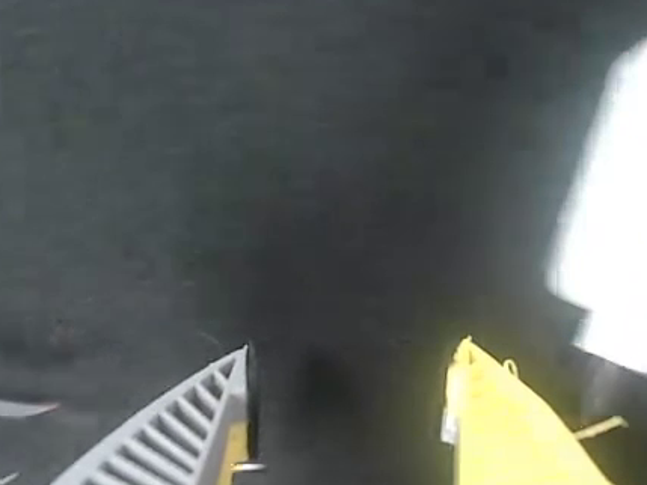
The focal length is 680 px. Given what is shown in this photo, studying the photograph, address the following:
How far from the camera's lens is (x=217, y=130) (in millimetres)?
134

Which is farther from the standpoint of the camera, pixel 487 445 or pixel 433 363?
pixel 433 363

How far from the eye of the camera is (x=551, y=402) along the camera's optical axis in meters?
0.134

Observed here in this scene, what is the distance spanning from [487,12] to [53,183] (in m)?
0.090

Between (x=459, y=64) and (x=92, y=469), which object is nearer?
(x=92, y=469)

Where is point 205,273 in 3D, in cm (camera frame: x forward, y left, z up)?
(13.4, 2.3, -0.6)

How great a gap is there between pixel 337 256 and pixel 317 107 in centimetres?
2.9

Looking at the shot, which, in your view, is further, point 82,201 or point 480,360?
point 82,201

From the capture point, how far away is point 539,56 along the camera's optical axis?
0.442ft

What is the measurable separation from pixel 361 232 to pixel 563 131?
1.73 inches

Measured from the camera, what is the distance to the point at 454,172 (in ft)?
0.441

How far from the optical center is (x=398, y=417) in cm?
13.4

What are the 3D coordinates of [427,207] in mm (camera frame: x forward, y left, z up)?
(134, -20, 7)

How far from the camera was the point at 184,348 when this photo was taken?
0.134m

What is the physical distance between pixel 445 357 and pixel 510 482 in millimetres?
45

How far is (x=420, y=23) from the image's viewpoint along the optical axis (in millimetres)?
135

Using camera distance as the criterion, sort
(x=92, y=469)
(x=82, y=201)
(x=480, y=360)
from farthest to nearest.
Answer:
(x=82, y=201) > (x=480, y=360) > (x=92, y=469)

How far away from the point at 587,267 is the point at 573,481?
52 mm

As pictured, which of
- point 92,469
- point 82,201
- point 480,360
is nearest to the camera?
point 92,469

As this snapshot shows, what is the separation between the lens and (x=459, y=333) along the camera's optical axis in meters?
0.134

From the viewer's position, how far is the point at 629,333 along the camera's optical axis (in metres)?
0.129

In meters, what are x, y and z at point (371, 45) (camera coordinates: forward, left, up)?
(0.135, -0.009, 0.038)
